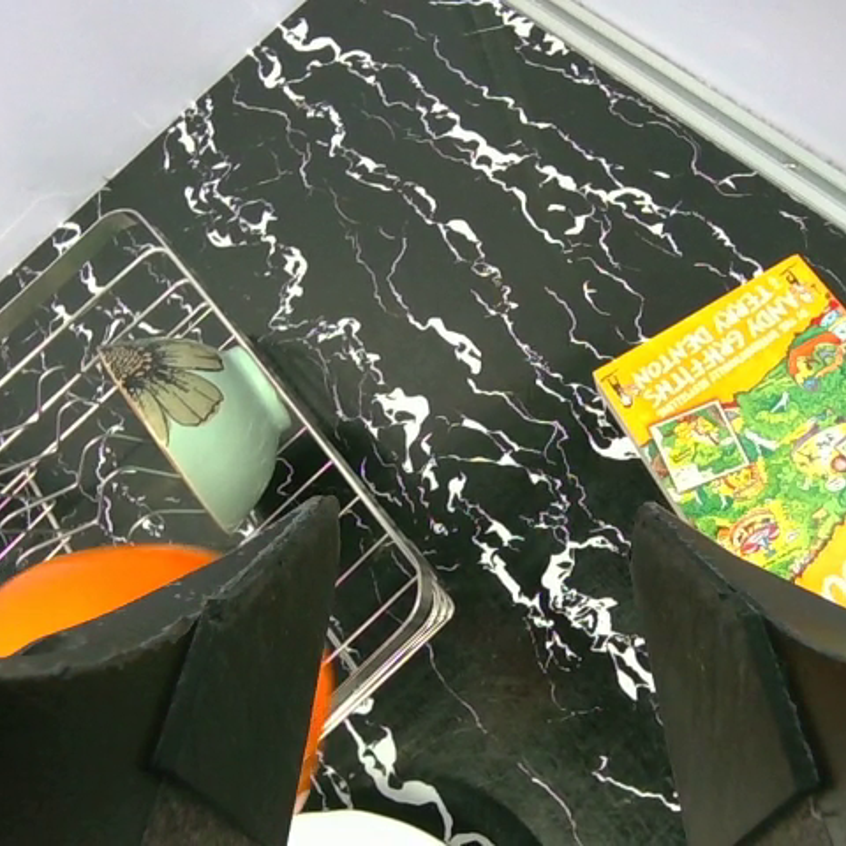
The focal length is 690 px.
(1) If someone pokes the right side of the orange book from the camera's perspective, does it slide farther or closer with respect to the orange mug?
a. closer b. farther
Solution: a
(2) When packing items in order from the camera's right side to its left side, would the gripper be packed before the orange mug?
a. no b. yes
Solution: b
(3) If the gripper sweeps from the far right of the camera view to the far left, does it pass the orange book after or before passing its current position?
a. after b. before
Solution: b
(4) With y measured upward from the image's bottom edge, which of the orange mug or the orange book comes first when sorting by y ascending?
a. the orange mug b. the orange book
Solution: a
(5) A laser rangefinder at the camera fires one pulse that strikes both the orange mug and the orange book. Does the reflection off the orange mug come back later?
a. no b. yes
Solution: a
